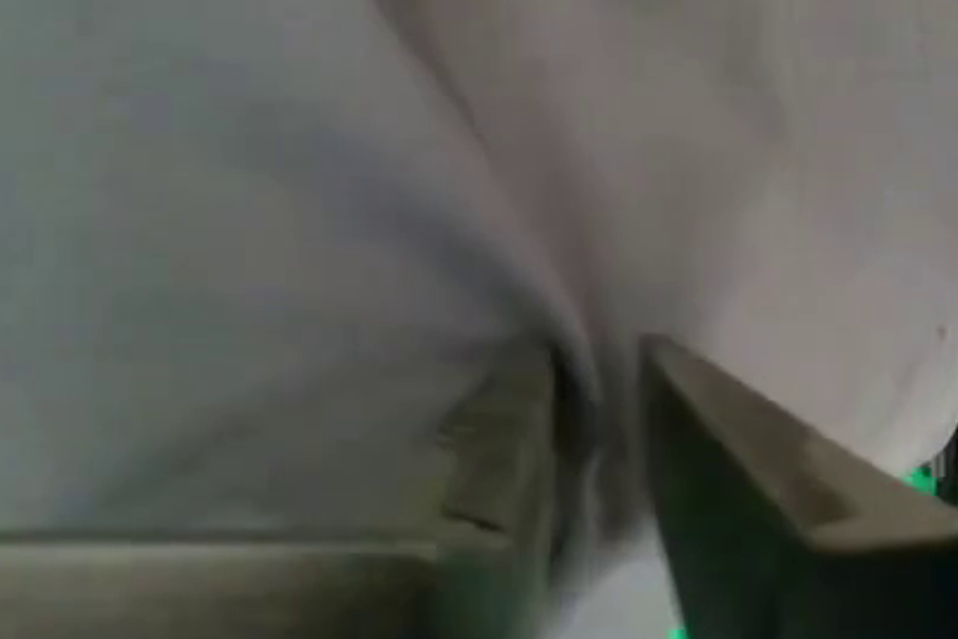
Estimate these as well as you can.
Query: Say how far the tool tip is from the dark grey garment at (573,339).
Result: 10 millimeters
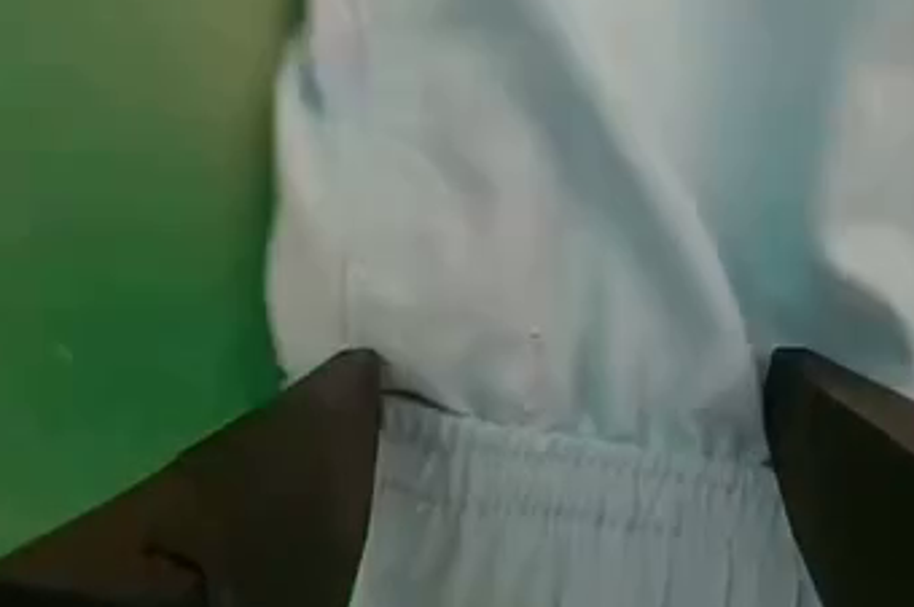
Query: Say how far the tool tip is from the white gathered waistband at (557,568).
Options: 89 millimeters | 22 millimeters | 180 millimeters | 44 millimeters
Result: 22 millimeters
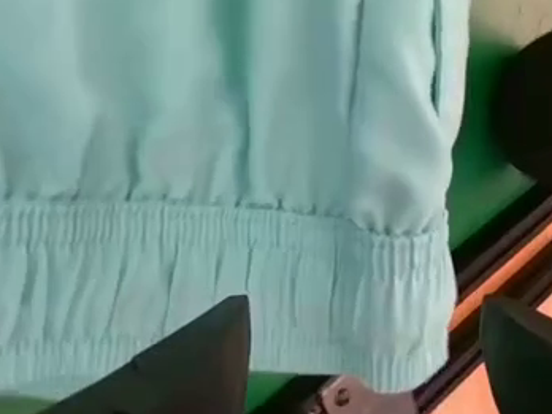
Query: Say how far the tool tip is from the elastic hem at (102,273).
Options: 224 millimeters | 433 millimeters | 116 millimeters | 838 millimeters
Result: 116 millimeters
